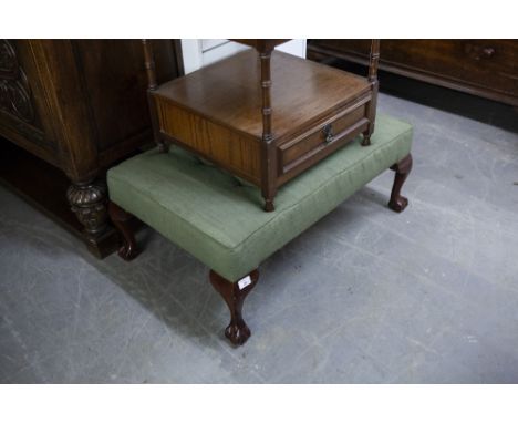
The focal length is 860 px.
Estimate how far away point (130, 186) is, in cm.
265.4
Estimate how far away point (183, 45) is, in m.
2.844
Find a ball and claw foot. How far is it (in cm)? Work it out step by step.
Pixel: (235, 303)
Edges: (232, 282), (238, 344)
Size in pixels = sqrt((238 - 232)^2 + (344 - 282)^2) = 62 px
Real size: about 18.4 cm
Depth = focal length * real size / size in pixels = 860 * 18.4 / 62 = 255.2 cm
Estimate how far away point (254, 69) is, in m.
2.802
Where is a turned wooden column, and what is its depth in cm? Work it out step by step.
Pixel: (267, 134)
Edges: (266, 49), (269, 210)
Size in pixels = sqrt((269 - 266)^2 + (210 - 49)^2) = 161 px
Real size: about 46.0 cm
Depth = focal length * real size / size in pixels = 860 * 46.0 / 161 = 245.7 cm
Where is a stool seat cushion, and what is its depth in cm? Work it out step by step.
Pixel: (238, 204)
Edges: (114, 202), (408, 151)
Size in pixels = sqrt((408 - 114)^2 + (202 - 151)^2) = 298 px
Real size: about 90.7 cm
Depth = focal length * real size / size in pixels = 860 * 90.7 / 298 = 261.8 cm
